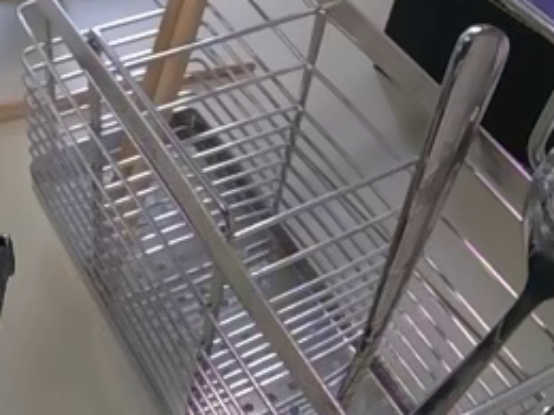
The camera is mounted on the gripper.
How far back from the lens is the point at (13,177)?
Around 14.6 inches
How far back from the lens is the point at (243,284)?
Around 7.4 inches
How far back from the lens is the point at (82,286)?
Around 13.4 inches
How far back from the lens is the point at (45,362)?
Around 12.3 inches
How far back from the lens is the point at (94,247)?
Around 12.7 inches
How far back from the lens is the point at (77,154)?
Around 11.6 inches
